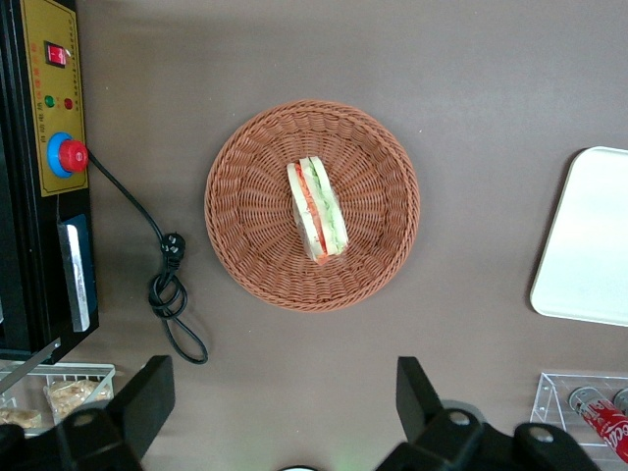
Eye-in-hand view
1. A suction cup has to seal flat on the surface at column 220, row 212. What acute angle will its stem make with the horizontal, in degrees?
32 deg
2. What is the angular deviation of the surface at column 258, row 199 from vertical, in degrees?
86 deg
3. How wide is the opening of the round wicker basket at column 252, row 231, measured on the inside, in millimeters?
274 millimetres
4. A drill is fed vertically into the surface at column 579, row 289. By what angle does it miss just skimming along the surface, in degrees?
90 deg
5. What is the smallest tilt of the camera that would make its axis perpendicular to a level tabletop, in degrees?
14 deg
